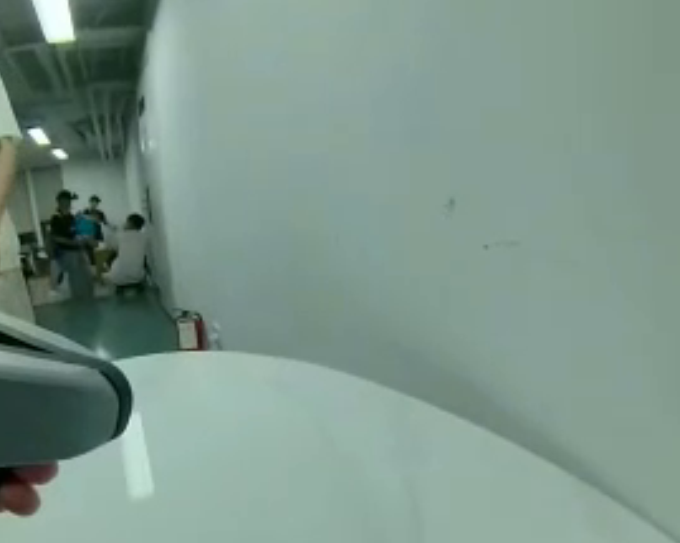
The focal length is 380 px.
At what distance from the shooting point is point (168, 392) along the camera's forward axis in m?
0.431

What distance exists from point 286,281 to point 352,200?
0.304m

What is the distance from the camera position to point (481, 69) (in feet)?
1.245

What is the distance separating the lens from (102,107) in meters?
3.866

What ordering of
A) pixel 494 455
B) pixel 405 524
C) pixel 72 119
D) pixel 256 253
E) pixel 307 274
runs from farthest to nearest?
pixel 72 119, pixel 256 253, pixel 307 274, pixel 494 455, pixel 405 524

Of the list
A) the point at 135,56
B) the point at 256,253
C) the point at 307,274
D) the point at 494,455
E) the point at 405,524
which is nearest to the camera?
the point at 405,524

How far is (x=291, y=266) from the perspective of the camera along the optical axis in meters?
0.810

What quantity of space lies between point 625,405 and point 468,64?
34.9 cm

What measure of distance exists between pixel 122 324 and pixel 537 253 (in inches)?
127.42

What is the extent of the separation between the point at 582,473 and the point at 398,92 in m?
0.465

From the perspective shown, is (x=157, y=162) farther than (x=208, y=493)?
Yes

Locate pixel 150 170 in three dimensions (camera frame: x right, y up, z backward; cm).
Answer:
(-147.5, 87.2, -291.9)

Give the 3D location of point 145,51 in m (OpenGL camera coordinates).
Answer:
(-1.433, 1.816, -2.757)

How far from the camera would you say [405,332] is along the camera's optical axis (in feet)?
1.670

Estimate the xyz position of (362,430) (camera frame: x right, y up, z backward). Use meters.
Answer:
(0.026, -0.158, -0.362)

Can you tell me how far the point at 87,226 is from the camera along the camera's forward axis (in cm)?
359.7

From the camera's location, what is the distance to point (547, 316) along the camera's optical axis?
0.337 meters

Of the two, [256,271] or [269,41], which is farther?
[256,271]

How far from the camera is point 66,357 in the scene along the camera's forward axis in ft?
0.289

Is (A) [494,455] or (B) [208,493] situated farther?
(A) [494,455]

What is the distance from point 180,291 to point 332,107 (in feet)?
6.345

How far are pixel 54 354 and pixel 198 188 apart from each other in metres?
1.548

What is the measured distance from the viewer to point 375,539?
22.7 centimetres
